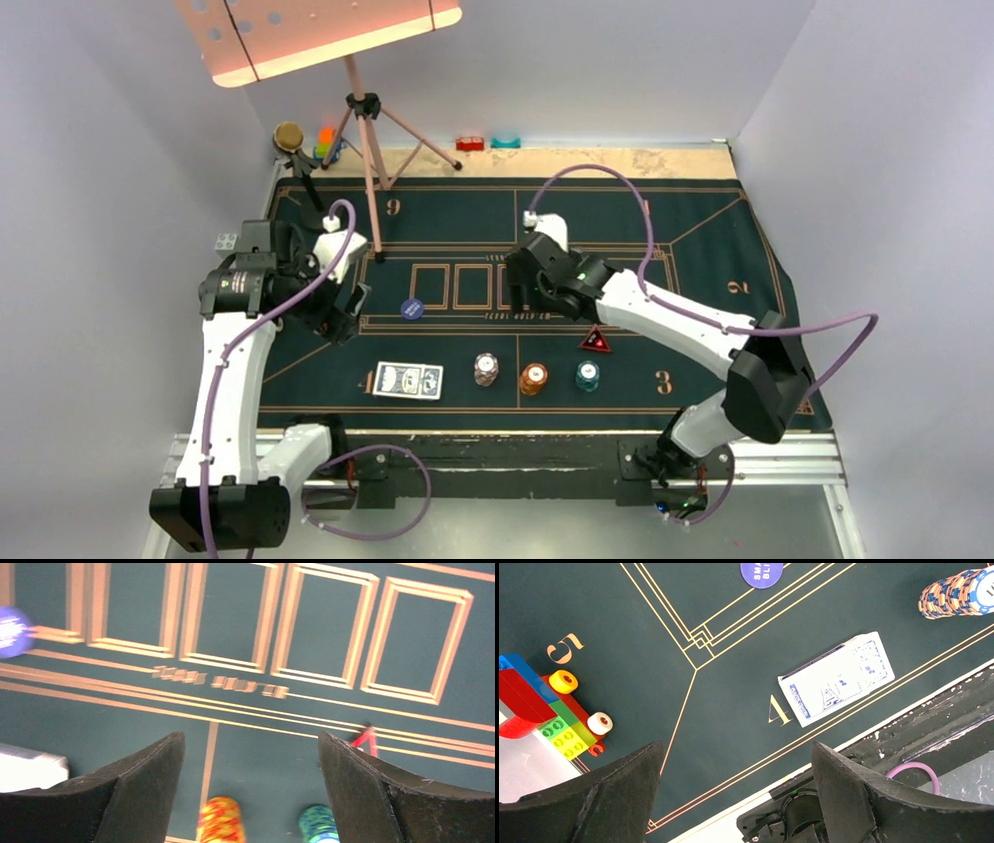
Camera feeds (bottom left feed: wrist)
Horizontally, the red triangular marker at pixel (367, 737) is offset from the gripper to the right.
Only counting the approach direction, the red triangular marker at pixel (367, 737) is forward of the fingertip plane by 7 cm.
